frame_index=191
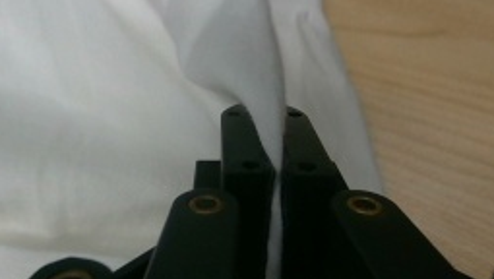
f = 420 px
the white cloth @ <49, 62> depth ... 157 mm
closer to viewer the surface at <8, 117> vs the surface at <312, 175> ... the surface at <312, 175>
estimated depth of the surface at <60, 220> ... 131 mm
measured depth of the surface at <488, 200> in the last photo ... 145 mm
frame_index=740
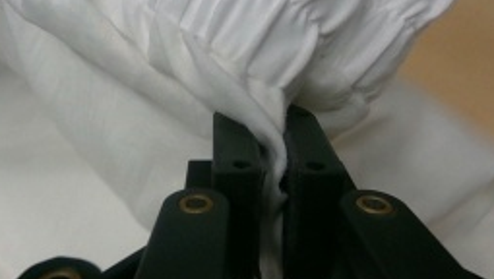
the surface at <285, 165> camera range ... 90 mm
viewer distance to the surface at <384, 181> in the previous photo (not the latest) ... 144 mm
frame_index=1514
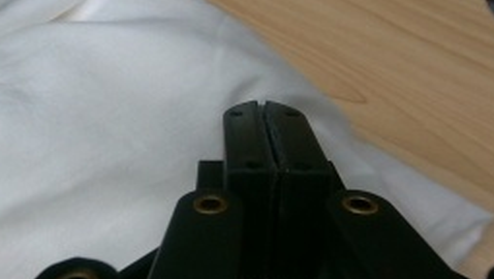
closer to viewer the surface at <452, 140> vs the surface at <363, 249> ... the surface at <363, 249>
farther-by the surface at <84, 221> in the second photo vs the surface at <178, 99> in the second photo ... 110 mm
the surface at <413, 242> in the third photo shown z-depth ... 65 mm
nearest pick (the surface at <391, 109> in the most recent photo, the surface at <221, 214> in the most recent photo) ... the surface at <221, 214> in the most recent photo
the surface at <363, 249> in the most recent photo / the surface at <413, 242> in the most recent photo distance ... 8 mm
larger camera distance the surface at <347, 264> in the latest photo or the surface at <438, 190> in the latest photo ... the surface at <438, 190> in the latest photo
